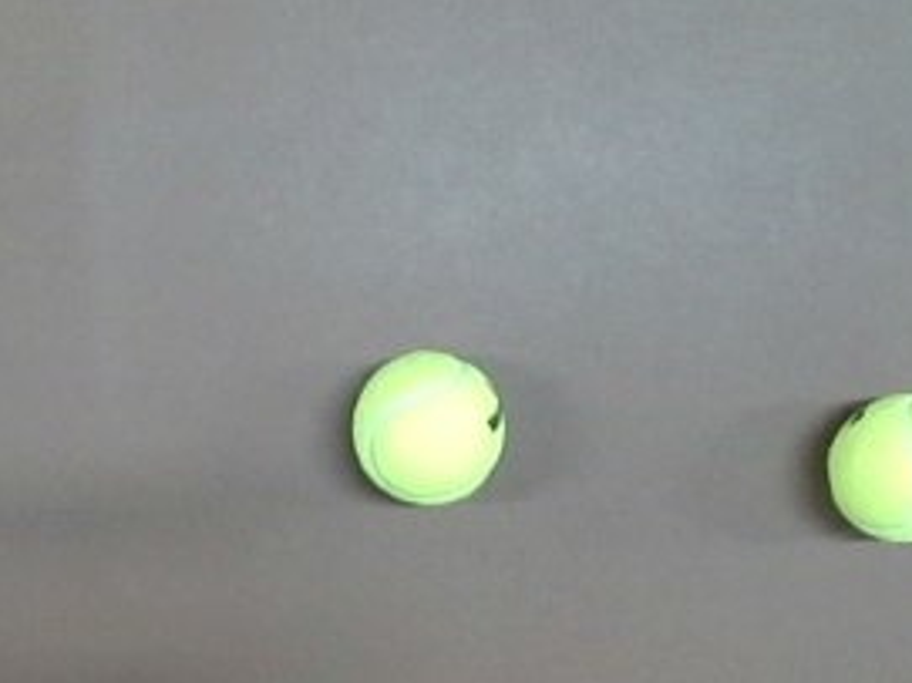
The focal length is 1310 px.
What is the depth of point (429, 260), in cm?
59.7
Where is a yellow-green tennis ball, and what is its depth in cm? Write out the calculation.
Position in the image: (425, 412)
Endpoints: (429, 351), (429, 502)
Size in pixels = 502 - 351 = 151 px
Actual size: about 6.5 cm
Depth = focal length * actual size / size in pixels = 1310 * 6.5 / 151 = 56.4 cm
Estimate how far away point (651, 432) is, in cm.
61.0
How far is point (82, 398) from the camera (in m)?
0.608
